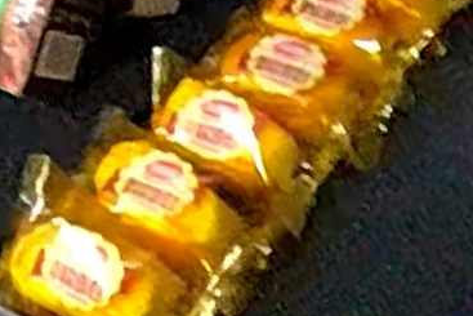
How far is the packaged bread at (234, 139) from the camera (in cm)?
49.0
